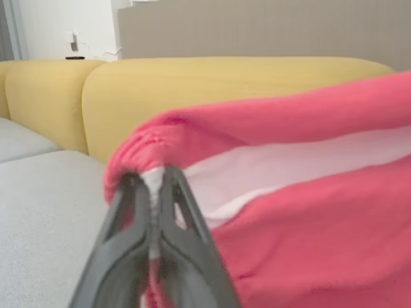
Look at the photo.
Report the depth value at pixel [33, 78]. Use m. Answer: Its depth is about 1.936 meters.
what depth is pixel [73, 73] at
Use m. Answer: Approximately 1.628 meters.
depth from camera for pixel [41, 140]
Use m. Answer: It's roughly 1.755 meters from the lens.
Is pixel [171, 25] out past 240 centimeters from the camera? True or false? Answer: false
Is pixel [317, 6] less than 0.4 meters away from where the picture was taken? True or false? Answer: false
